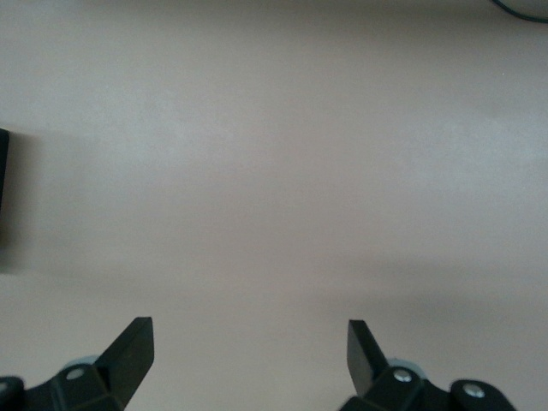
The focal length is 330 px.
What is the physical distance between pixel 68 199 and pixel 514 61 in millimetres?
788

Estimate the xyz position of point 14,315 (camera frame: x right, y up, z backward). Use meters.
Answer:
(-0.476, -0.197, -0.596)

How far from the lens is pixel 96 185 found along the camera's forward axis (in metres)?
0.573

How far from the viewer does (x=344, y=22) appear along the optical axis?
1.773ft

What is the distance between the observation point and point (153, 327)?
0.592m

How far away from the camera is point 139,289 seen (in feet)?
1.926

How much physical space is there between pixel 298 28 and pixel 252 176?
256 mm

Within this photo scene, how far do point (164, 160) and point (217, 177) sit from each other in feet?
0.310

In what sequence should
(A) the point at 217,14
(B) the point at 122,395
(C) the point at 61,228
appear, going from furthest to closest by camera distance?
(C) the point at 61,228
(A) the point at 217,14
(B) the point at 122,395

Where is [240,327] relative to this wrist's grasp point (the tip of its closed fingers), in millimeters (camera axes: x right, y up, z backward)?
(-53, -155, -425)

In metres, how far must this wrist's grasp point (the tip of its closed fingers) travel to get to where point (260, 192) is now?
0.413

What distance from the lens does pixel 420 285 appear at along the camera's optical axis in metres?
0.575

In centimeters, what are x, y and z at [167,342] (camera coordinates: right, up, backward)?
(-19.6, -24.4, -59.4)

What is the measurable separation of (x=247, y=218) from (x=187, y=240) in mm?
110

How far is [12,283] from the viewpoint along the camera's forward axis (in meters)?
0.591

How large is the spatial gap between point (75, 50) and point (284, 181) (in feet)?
1.365

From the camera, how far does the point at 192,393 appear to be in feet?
1.973

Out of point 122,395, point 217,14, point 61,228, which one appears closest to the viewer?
point 122,395

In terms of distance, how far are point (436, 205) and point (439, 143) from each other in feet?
0.341

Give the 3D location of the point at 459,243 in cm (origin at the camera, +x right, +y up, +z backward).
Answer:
(31.6, -6.3, -56.7)

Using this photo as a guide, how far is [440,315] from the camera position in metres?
0.578

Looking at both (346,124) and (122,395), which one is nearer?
(122,395)

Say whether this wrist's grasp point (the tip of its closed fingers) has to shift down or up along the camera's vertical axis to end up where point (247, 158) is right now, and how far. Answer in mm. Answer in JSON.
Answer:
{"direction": "up", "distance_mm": 141}

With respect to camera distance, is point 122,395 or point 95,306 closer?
point 122,395

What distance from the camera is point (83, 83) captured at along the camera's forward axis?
0.558 m

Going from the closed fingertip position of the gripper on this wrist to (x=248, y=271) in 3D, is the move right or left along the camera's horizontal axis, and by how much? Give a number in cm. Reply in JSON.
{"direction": "left", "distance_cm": 3.7}
